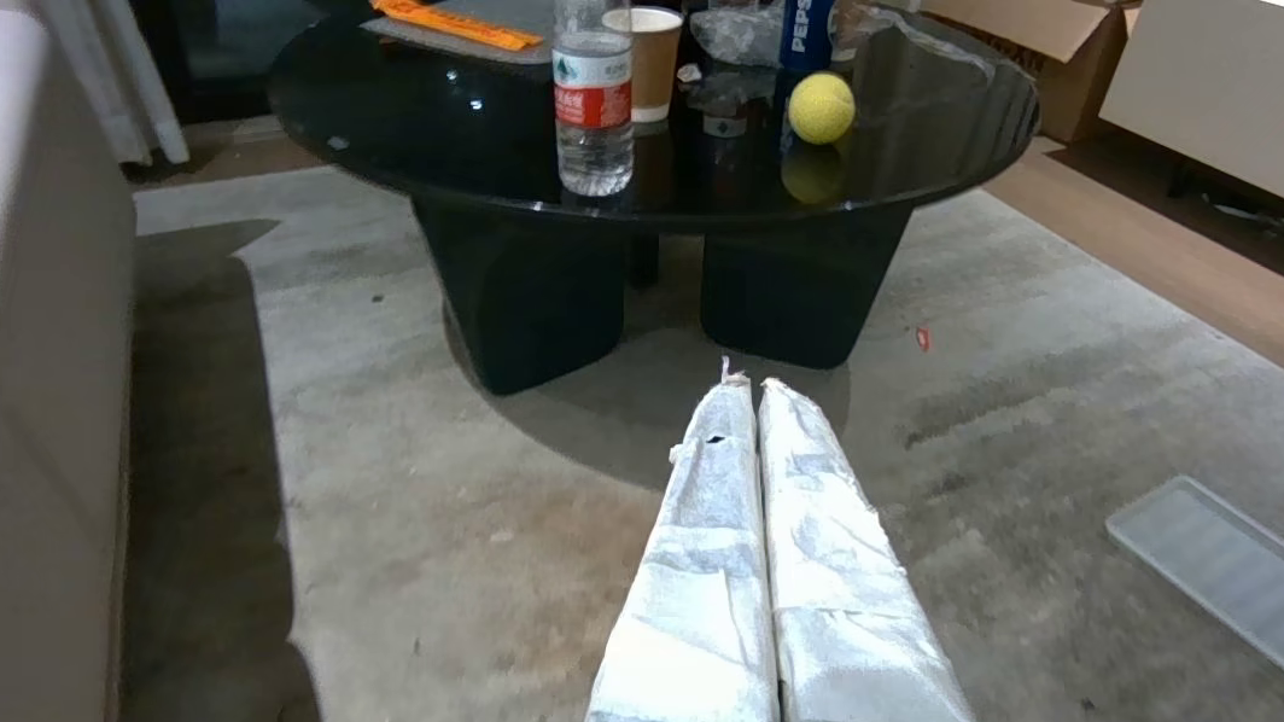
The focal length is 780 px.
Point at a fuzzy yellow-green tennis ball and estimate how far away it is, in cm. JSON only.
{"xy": [819, 110], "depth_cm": 76.1}
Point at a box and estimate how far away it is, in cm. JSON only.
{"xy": [1061, 38], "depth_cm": 187.9}
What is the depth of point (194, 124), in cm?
185.8
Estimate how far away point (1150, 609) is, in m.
0.919
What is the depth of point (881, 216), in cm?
72.0
